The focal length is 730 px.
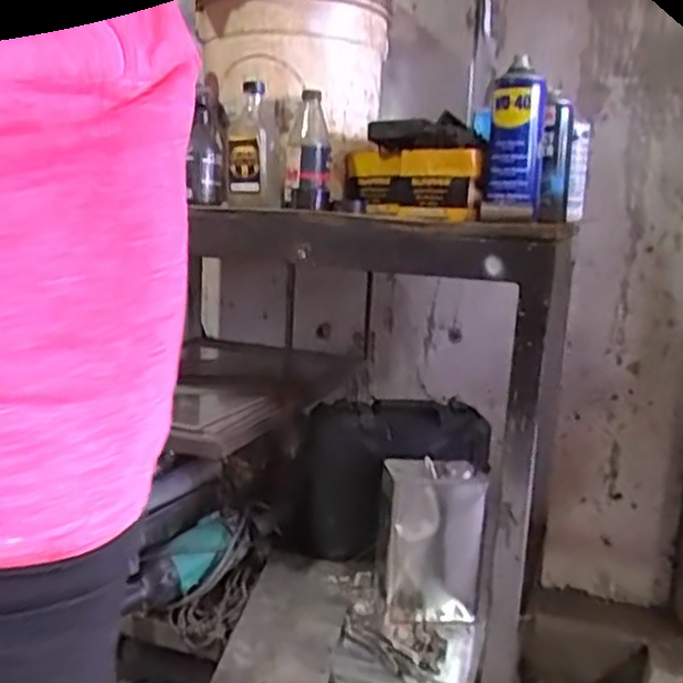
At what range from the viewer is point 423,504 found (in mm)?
1147

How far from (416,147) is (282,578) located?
0.731 m

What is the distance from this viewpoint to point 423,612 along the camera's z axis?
117.8 cm

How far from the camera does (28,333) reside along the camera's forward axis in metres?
0.159

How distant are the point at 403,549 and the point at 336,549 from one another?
0.386ft

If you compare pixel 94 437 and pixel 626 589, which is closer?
pixel 94 437

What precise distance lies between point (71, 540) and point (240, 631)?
3.222 ft

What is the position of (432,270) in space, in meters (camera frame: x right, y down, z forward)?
(0.113, -0.089, 0.906)

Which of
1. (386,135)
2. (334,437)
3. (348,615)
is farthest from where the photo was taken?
(334,437)

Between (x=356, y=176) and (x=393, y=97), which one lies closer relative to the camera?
(x=356, y=176)

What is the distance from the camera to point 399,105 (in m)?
1.375

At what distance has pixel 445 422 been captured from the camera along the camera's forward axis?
54.16 inches

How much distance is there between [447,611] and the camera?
3.868 feet

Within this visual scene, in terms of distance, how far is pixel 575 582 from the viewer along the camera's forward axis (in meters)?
1.883

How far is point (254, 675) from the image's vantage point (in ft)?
3.303

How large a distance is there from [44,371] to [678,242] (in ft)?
5.763

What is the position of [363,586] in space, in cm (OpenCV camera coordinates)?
(3.8, 43.6, 129.7)

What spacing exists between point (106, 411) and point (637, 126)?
175.0cm

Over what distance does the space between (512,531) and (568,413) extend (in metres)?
0.938

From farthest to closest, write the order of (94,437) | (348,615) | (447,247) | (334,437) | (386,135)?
1. (334,437)
2. (348,615)
3. (386,135)
4. (447,247)
5. (94,437)

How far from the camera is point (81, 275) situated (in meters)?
0.168

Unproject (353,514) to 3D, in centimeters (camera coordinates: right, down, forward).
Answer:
(2.0, 29.9, 126.0)
